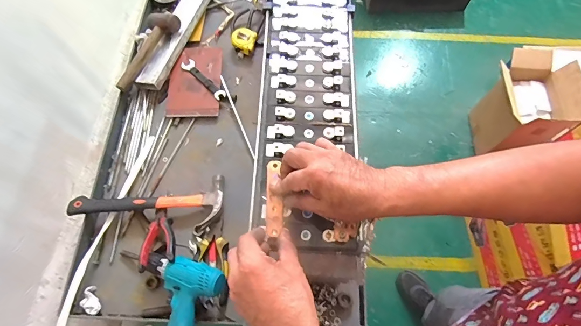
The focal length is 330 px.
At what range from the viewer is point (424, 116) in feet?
5.57

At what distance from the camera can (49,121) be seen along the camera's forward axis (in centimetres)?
114.1

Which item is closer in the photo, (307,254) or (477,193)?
(477,193)

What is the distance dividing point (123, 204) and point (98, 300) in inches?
7.93

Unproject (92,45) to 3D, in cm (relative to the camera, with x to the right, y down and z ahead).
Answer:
(-82.3, -49.1, 137.4)

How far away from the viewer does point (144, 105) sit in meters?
0.84

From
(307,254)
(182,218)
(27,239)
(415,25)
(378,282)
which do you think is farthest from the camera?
(415,25)

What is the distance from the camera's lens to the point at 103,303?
685 mm

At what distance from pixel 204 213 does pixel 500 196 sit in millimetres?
599

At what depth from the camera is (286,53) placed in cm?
55.8

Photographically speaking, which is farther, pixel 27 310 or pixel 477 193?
pixel 27 310

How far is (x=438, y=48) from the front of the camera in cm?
184.1

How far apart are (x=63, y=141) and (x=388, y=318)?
1382 millimetres

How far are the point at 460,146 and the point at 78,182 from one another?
169.2 cm

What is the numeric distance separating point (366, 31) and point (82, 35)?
139.3 cm

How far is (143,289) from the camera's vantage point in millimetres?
699

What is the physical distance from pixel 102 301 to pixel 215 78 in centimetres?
58.2

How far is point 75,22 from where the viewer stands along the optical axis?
1286 millimetres

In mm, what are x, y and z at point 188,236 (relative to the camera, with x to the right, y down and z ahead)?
(-227, 165, 736)

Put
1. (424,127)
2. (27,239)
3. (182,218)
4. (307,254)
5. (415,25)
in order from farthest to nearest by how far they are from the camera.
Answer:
(415,25) > (424,127) > (27,239) > (182,218) > (307,254)

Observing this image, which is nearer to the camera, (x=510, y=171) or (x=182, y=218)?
(x=510, y=171)

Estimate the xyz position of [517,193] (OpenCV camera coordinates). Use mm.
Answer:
(231, 32, 337)

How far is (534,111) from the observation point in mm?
1355
